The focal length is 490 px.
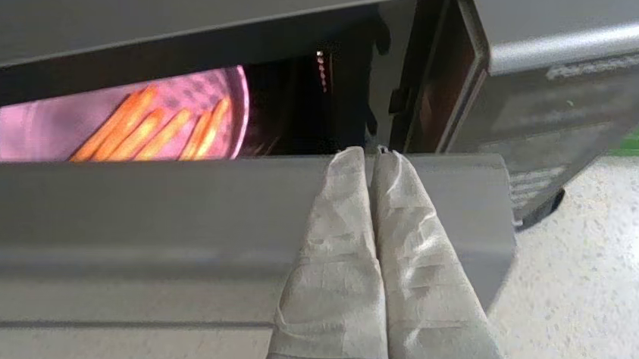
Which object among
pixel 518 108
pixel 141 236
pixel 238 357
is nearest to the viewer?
pixel 141 236

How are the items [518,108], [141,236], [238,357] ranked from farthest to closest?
1. [238,357]
2. [518,108]
3. [141,236]

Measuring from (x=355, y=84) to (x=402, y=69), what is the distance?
0.071 ft

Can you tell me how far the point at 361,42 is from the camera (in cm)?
19.2

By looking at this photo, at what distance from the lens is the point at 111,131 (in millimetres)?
402

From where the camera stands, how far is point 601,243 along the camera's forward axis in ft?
1.36

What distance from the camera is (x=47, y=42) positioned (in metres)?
0.17

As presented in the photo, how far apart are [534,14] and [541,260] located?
0.995 feet

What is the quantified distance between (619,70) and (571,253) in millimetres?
273

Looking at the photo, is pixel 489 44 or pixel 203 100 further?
pixel 203 100

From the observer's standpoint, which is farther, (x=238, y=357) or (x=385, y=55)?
(x=238, y=357)

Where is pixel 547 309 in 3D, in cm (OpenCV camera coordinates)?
(18.8, 10.7, 39.8)

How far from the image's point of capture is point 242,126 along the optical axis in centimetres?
39.3

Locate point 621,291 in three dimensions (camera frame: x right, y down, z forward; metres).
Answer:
(0.251, 0.094, 0.400)

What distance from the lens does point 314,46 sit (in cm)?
19.0

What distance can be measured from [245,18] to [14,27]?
3.36 inches

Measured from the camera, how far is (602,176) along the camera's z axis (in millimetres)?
439

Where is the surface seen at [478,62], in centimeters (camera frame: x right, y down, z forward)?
(5.5, -4.1, 17.0)

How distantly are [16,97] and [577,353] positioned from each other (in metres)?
0.42

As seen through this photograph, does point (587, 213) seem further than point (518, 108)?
Yes

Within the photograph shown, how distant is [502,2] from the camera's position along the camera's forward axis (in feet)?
0.54

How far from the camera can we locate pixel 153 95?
1.355 ft

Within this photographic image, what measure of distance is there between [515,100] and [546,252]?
0.27m
